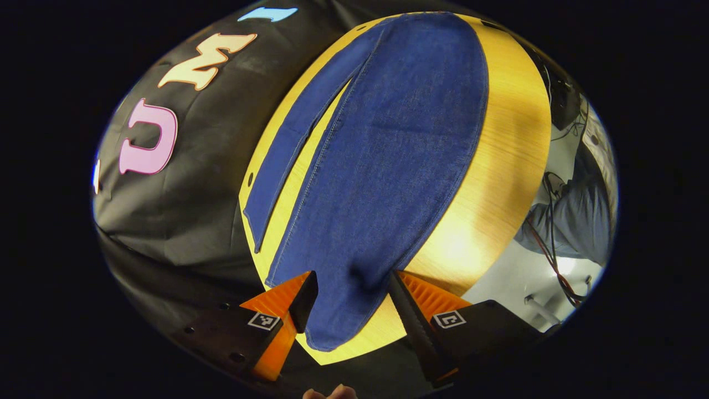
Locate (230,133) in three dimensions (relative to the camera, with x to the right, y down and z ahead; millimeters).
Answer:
(-471, -301, 507)

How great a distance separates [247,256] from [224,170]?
0.538 metres

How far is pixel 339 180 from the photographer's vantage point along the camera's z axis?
0.220 metres

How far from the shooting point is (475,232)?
11.2 cm

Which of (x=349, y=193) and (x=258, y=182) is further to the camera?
(x=258, y=182)

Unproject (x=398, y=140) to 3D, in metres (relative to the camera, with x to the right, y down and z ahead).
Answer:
(0.047, -0.075, 0.173)

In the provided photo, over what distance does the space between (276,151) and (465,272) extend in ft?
1.545

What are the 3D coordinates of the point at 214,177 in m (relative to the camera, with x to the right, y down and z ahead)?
(-0.569, -0.117, 0.550)

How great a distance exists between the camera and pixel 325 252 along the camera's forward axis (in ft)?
0.702

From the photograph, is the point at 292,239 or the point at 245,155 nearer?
the point at 292,239

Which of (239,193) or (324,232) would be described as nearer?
(324,232)

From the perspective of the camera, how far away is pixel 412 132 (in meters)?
0.163

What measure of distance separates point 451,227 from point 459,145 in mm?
81

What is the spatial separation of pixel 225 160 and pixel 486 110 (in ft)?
2.567

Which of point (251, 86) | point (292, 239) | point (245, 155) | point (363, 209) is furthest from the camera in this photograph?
point (245, 155)

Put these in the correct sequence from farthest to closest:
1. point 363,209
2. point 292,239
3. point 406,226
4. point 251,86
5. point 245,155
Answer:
point 245,155 > point 251,86 > point 292,239 > point 363,209 > point 406,226

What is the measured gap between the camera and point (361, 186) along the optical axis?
195mm

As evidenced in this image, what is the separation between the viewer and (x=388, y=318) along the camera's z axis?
5.62 inches

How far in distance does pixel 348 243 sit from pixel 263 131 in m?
0.675

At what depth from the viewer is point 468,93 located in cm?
11.8

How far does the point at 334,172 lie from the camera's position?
229 mm

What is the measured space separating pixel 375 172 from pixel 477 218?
115 millimetres

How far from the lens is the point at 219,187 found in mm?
588
